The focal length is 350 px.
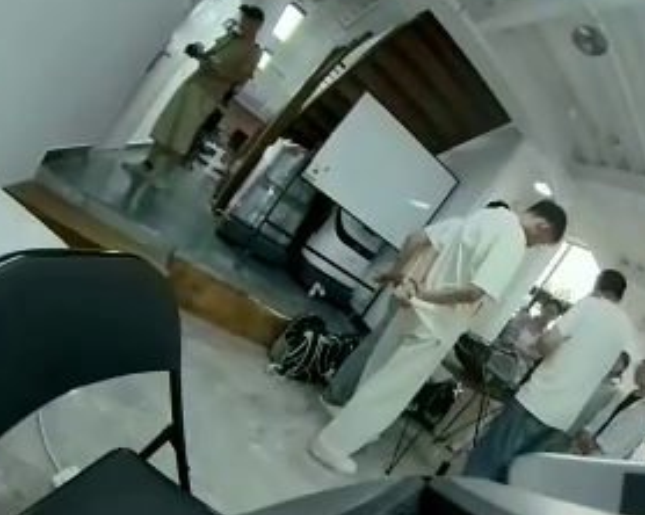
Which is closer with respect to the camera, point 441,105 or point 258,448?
point 258,448

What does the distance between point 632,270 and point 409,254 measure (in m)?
3.54

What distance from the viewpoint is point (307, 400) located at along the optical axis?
2.12 metres

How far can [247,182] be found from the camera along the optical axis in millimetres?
3428

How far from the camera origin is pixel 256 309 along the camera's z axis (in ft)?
7.87

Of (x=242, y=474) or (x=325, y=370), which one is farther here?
(x=325, y=370)

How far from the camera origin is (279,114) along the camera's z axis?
13.157 feet

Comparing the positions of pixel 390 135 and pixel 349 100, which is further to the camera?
pixel 349 100

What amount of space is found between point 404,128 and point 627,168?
2014 mm

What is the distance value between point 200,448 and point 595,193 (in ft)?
12.16

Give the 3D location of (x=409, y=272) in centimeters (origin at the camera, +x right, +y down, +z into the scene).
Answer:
(43.9, 7.3, 175.1)

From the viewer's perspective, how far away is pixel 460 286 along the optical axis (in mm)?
1520

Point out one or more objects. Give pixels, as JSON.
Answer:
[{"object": "chair", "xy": [54, 379]}]

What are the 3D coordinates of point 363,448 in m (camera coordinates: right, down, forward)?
(0.195, 1.120, 1.868)

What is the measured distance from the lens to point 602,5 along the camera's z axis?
1217 mm

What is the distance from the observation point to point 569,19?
5.488 ft

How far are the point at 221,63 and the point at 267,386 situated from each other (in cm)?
286.4

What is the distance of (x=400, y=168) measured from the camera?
9.892 ft
